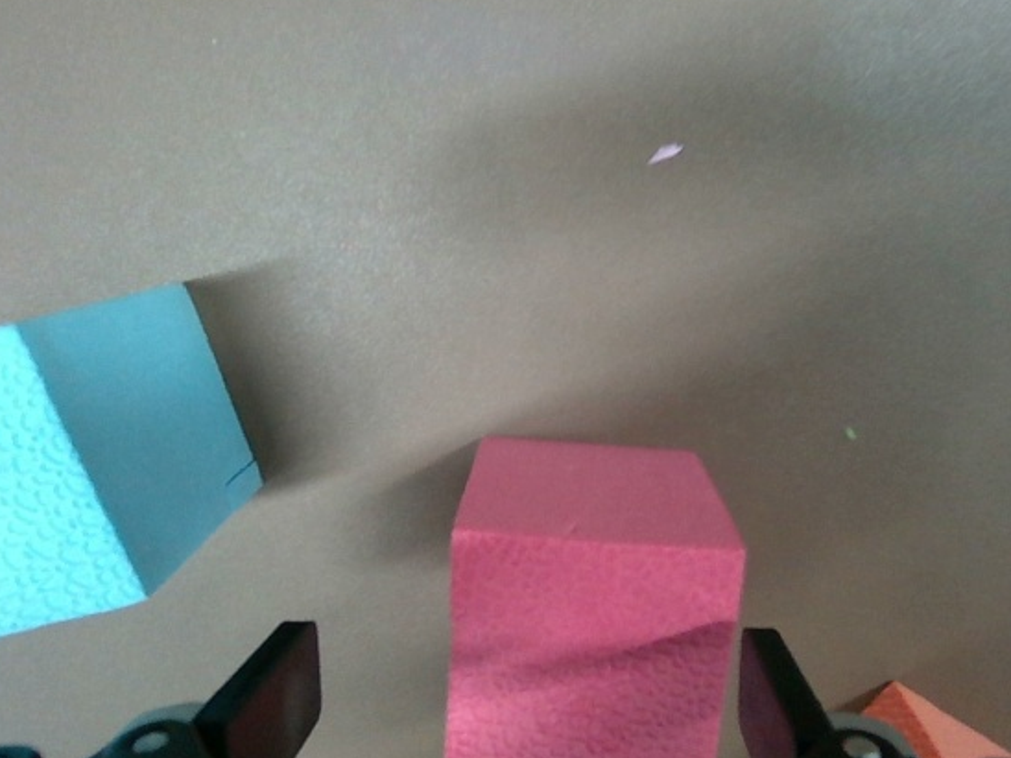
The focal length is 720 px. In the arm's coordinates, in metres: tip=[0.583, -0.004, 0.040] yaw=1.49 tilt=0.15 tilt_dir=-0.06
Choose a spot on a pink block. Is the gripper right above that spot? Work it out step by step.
Pink block: pixel (600, 556)
Where the gripper would land: (530, 663)
Error right in the picture: about 0.016 m
Error up in the picture: about 0.032 m
Picture right, in the arm's axes = (cos(yaw), sin(yaw)) = (cos(1.49), sin(1.49)) = (0.081, 0.997)
Picture up, in the arm's axes = (-sin(yaw), cos(yaw)) = (-0.997, 0.081)
Move = error right * picture right + error up * picture up = 0.016 * (0.081, 0.997) + 0.032 * (-0.997, 0.081) = (-0.031, 0.019) m
Goal = tip + move = (0.583, -0.004) + (-0.031, 0.019) = (0.552, 0.015) m
Length of the move = sqrt((-0.031)^2 + 0.019^2) = 0.036 m
Lined up (within 0.02 m)? 0.036 >= 0.02, so no
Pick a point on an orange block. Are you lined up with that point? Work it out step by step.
Orange block: pixel (945, 744)
Where the gripper would land: (530, 663)
Error right in the picture: about 0.115 m
Error up in the picture: about -0.047 m
Picture right, in the arm's axes = (cos(yaw), sin(yaw)) = (cos(1.49), sin(1.49)) = (0.081, 0.997)
Picture up, in the arm's axes = (-sin(yaw), cos(yaw)) = (-0.997, 0.081)
Move = error right * picture right + error up * picture up = 0.115 * (0.081, 0.997) + (-0.047) * (-0.997, 0.081) = (0.056, 0.111) m
Goal = tip + move = (0.583, -0.004) + (0.056, 0.111) = (0.639, 0.107) m
Length of the move = sqrt(0.056^2 + 0.111^2) = 0.124 m
Lined up (within 0.02 m)? 0.124 >= 0.02, so no
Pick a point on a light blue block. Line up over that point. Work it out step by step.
Light blue block: pixel (117, 460)
Where the gripper would land: (530, 663)
Error right in the picture: about -0.082 m
Error up in the picture: about 0.053 m
Picture right, in the arm's axes = (cos(yaw), sin(yaw)) = (cos(1.49), sin(1.49)) = (0.081, 0.997)
Picture up, in the arm's axes = (-sin(yaw), cos(yaw)) = (-0.997, 0.081)
Move = error right * picture right + error up * picture up = -0.082 * (0.081, 0.997) + 0.053 * (-0.997, 0.081) = (-0.059, -0.077) m
Goal = tip + move = (0.583, -0.004) + (-0.059, -0.077) = (0.524, -0.081) m
Length of the move = sqrt((-0.059)^2 + (-0.077)^2) = 0.097 m
Lined up before the move (within 0.02 m)? 0.097 >= 0.02, so no
